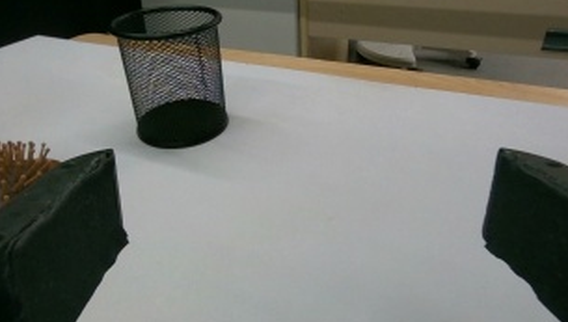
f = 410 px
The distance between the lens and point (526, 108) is 36.5 cm.
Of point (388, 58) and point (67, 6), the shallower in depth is point (67, 6).
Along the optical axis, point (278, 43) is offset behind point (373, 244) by 132.9 cm.
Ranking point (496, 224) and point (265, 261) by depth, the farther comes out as point (265, 261).
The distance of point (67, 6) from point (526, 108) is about 161.4 cm.
